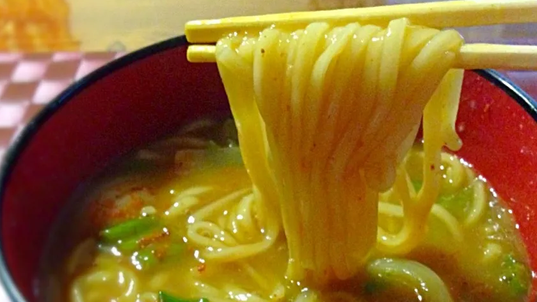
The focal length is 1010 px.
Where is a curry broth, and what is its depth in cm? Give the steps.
Pixel: (269, 267)
Opposite edges: (54, 267), (526, 294)
Size in the image = √((526 − 54)² + (294 − 267)²) = 473 px
Real size ≈ 11.6 cm
Depth = focal length × real size ÷ size in the image = 1010 × 11.6 ÷ 473 = 24.8 cm
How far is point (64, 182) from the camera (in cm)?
26.1
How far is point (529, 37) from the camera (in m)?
0.324
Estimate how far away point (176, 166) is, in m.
0.283
